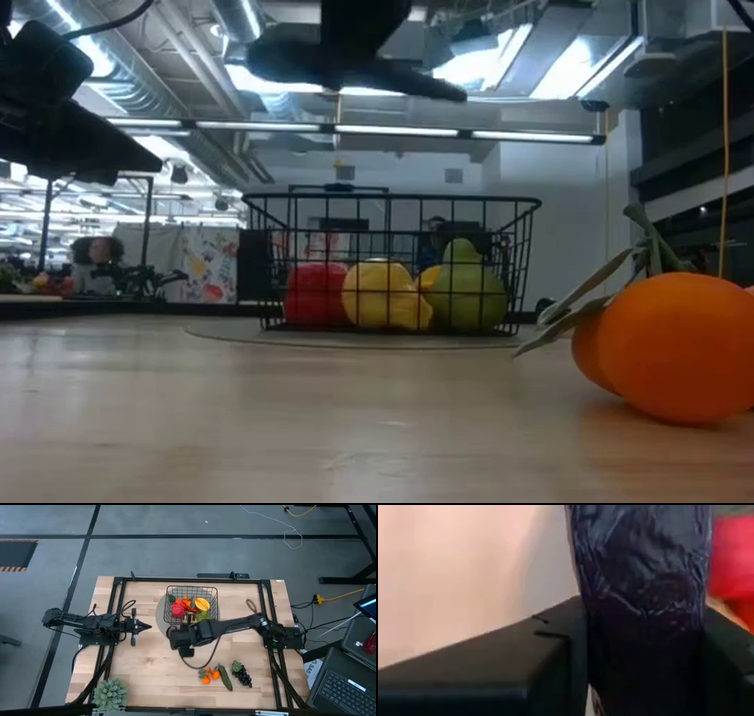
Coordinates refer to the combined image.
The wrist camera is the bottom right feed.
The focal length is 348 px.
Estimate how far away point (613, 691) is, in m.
0.09
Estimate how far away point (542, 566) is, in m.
0.29
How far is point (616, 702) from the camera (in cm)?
9.2
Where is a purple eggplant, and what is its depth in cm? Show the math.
Location: (640, 528)
Edge pixels: (574, 566), (709, 566)
Apparent size = 709 - 574 = 135 px
Real size ≈ 3.3 cm
Distance = focal length × real size / apparent size = 348 × 3.3 / 135 = 8.5 cm
